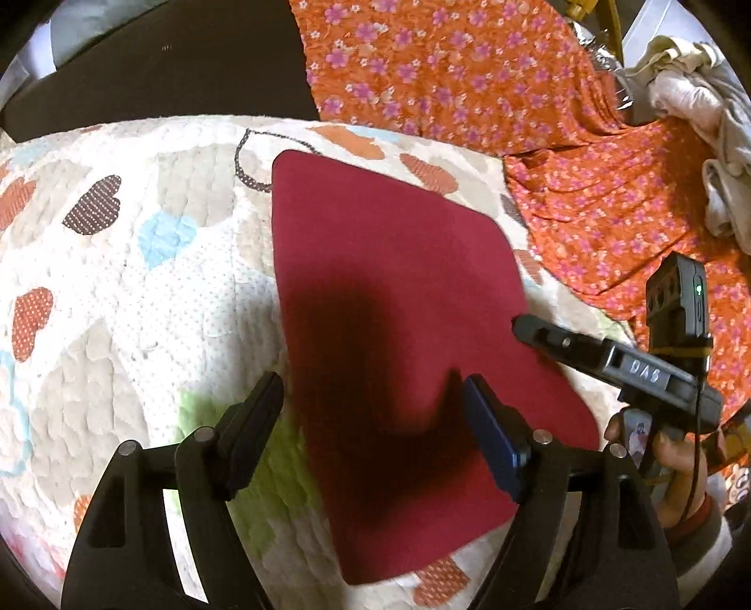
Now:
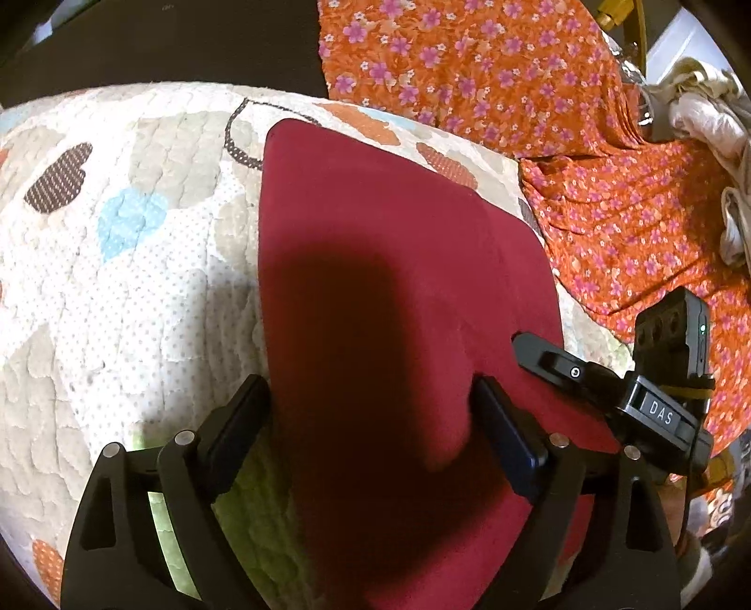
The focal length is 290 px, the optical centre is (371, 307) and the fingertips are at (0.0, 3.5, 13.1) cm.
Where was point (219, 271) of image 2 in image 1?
[243, 271]
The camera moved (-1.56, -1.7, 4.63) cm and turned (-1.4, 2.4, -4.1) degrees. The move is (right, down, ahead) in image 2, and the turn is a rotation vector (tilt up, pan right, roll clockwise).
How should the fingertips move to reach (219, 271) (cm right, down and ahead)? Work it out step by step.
In image 1: (243, 271)
Lens distortion: significant, but it mostly cancels in the depth
Corrected for the turn = (243, 271) rotated by (1.4, -2.4, 4.1) degrees = (231, 253)
Parallax in y = 253 − 271 = -18 px
Pixels from centre = 253 − 307 = -54 px
Depth = (focal length × move down − pixels from centre × move ahead) ÷ parallax = (290 × (-1.7) − (-54) × 4.63) ÷ (-18) = (-493 − (-250.02)) ÷ (-18) = -242.98 ÷ (-18) = 13.5 cm
Right of the camera ≈ -7.9 cm
Down from the camera ≈ -1.9 cm
From the fingertips = (right, down, depth) − fingertips = (-7.9, -1.9, 13.5) − (0.0, 3.5, 13.1) = (-7.9, -5.4, 0.4) cm
Between the fingers? no
